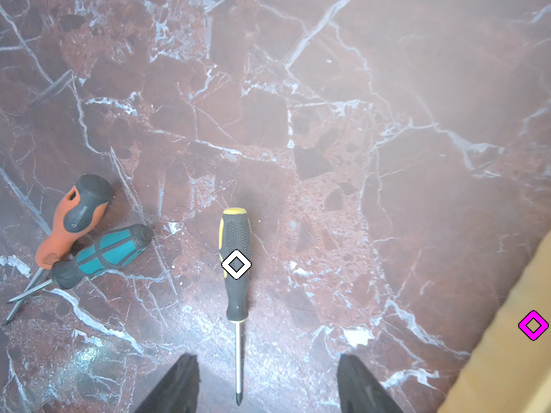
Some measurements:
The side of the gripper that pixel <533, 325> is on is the right.
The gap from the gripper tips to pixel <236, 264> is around 9.5 cm.
